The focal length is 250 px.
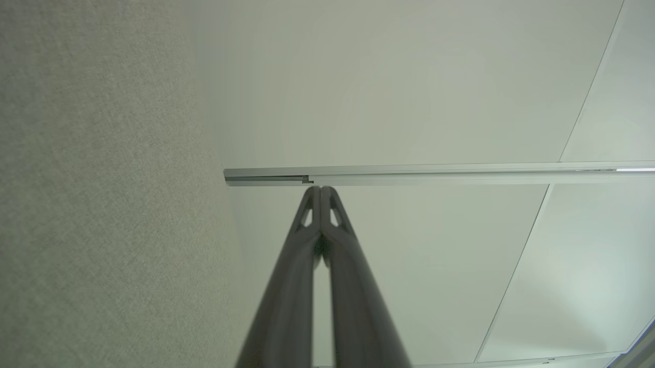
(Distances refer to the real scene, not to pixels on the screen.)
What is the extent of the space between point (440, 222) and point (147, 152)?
81.5 centimetres

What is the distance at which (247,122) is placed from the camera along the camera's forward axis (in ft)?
2.140

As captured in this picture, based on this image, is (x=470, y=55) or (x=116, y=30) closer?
(x=116, y=30)

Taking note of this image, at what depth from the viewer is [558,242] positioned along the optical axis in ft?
2.676

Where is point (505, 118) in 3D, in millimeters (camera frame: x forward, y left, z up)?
(667, -484, 158)

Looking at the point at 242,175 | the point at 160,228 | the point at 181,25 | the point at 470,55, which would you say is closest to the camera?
the point at 160,228

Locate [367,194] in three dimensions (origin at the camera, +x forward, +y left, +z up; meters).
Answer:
(0.769, -0.124, -0.055)

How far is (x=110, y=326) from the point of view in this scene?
6.63 inches

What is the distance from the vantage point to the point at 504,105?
65.1 cm

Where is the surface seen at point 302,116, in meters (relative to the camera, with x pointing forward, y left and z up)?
(0.650, 0.062, 0.157)

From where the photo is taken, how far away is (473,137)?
690 millimetres

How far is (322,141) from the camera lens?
0.683m

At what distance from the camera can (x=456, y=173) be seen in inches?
28.58

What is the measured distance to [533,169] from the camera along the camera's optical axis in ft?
2.354

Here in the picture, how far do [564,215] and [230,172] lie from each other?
104.5cm

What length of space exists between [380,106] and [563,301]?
107.2cm

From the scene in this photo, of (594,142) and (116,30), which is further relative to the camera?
(594,142)

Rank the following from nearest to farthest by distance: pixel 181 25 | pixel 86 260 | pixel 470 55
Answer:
1. pixel 86 260
2. pixel 181 25
3. pixel 470 55

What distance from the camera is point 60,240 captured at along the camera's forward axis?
138 millimetres

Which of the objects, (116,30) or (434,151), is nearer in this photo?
(116,30)

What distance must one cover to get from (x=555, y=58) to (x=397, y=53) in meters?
0.405

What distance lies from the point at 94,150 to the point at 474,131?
0.772m

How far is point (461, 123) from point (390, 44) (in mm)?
286
